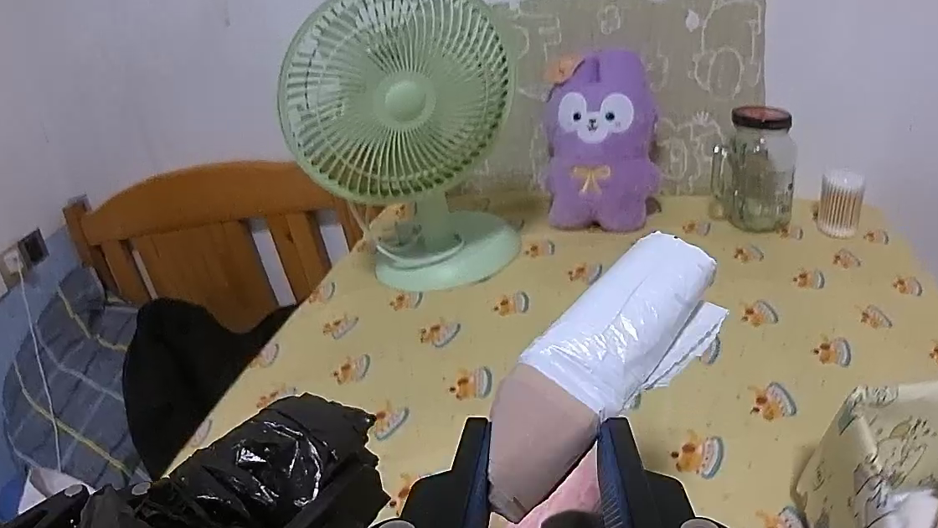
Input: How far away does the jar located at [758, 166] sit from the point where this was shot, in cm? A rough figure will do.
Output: 54 cm
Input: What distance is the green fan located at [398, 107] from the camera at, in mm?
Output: 395 mm
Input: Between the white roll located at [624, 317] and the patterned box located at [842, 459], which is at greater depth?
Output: the patterned box
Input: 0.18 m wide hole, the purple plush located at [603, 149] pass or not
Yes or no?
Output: yes
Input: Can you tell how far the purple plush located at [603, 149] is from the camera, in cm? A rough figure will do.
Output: 57 cm
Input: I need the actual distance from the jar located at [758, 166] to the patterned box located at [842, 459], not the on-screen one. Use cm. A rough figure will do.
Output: 41 cm
